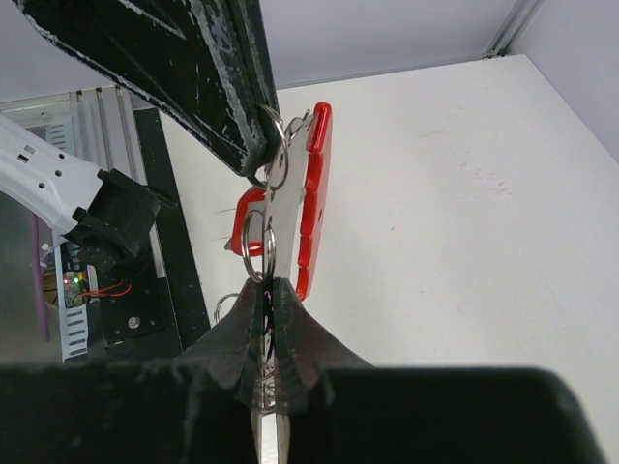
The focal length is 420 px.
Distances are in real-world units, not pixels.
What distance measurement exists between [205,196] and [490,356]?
419 mm

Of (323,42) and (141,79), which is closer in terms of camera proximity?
(141,79)

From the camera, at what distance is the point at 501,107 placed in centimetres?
75.3

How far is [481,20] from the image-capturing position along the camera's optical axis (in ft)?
2.61

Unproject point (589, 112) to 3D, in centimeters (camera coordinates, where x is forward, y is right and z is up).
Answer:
(75.1, 47.4, 20.3)

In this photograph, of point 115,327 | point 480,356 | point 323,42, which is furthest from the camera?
point 323,42

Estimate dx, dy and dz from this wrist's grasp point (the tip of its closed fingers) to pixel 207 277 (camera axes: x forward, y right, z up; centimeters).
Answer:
(36.5, -11.4, -3.9)

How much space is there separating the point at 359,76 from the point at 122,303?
1.909ft

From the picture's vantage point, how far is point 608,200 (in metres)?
0.68

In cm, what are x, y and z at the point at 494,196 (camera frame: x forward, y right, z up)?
(65.1, 27.6, 5.3)

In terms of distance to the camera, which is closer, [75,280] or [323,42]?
[75,280]

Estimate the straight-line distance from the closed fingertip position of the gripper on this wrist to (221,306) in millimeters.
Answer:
370

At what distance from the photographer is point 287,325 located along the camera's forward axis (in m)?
0.10

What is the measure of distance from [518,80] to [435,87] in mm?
168

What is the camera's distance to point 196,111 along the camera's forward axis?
11.2 centimetres

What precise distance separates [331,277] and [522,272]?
267 millimetres

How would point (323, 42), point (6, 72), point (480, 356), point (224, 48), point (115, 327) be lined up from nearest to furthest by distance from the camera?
point (224, 48), point (115, 327), point (480, 356), point (6, 72), point (323, 42)

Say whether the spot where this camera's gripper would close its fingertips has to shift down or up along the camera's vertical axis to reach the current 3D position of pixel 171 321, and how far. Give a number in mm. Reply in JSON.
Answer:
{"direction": "down", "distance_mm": 87}

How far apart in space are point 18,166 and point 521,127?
73.7 centimetres

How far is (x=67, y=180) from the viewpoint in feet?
1.22

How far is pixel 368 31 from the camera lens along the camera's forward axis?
0.72 meters

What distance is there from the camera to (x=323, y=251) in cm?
55.8

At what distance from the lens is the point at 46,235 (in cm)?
50.4

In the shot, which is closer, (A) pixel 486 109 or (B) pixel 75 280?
(B) pixel 75 280

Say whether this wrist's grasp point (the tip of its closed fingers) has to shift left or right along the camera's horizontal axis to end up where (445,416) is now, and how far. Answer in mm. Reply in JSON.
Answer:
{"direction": "right", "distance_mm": 25}

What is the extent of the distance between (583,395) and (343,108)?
0.51 m

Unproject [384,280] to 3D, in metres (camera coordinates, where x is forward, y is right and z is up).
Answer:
(0.553, 0.096, -0.064)
